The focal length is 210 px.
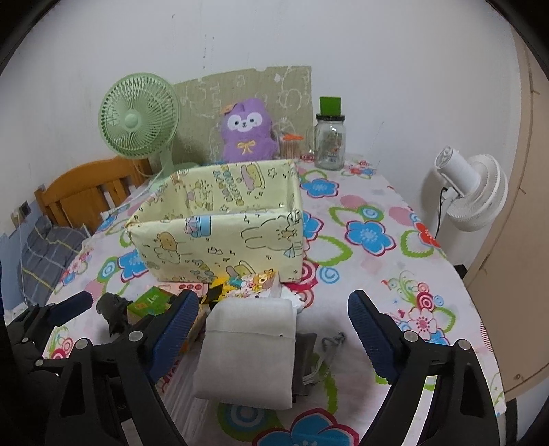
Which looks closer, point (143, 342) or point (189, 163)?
point (143, 342)

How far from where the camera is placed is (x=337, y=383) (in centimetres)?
14.8

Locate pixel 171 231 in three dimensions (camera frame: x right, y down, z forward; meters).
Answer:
(-0.100, -0.003, 0.192)

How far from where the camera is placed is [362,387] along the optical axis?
0.457ft

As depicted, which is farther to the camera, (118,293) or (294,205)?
(118,293)

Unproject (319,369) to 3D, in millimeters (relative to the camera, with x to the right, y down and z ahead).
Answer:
(42, 122, 160)

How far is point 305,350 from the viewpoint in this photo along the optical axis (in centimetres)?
15.1

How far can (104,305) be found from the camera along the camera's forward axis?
0.195 m

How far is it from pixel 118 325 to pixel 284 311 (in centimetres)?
18.7

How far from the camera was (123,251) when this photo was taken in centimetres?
31.7

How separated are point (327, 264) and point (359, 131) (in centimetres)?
50.2

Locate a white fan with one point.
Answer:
[474,192]

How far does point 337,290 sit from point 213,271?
0.467 ft

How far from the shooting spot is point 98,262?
297 mm

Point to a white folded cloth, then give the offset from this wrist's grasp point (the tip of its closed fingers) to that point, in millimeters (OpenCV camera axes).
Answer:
[250,347], offset (-16, 41, 2)

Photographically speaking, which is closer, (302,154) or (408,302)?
(408,302)

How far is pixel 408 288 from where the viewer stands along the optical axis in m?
0.215

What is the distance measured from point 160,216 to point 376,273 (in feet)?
0.968

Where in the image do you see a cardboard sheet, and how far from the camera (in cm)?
(240, 89), 49.5 cm

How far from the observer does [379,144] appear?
57.4 centimetres
